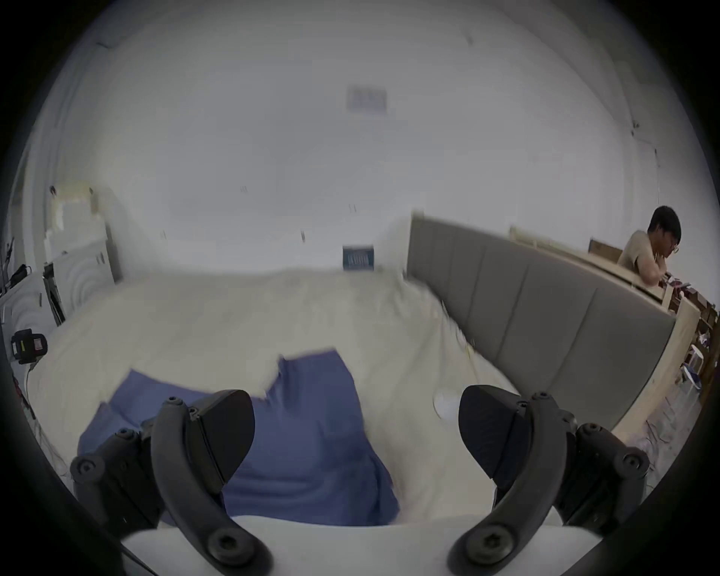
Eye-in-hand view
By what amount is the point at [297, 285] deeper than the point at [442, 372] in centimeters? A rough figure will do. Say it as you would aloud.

sixty-one centimetres

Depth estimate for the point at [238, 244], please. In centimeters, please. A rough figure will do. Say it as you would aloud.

one hundred eight centimetres

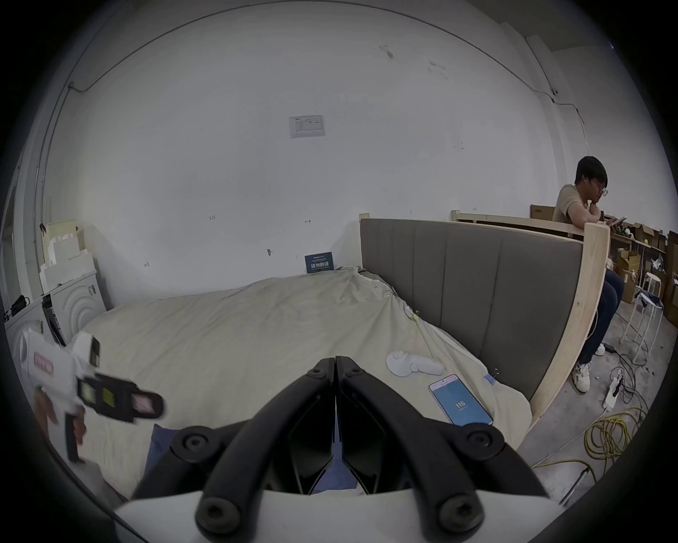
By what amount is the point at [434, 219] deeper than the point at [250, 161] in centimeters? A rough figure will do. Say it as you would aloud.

thirty-eight centimetres

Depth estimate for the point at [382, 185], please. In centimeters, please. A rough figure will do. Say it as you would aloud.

one hundred twenty-seven centimetres

